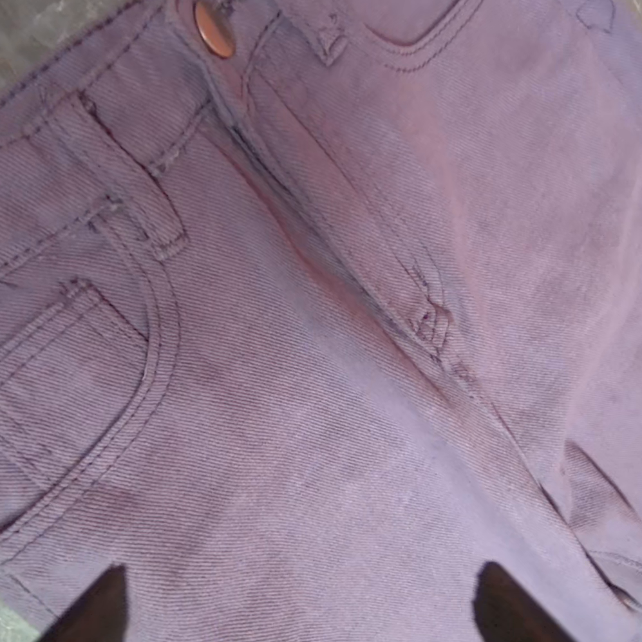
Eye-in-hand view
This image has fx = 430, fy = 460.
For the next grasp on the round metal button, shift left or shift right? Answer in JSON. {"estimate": "left"}
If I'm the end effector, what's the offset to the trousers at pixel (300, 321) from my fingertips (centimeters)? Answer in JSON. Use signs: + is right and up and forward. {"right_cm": -0.1, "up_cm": 1.3, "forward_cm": 10.3}
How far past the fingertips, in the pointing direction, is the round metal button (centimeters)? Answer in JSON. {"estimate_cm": 13.4}
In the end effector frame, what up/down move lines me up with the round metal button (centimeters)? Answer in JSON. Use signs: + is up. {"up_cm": 11.5}
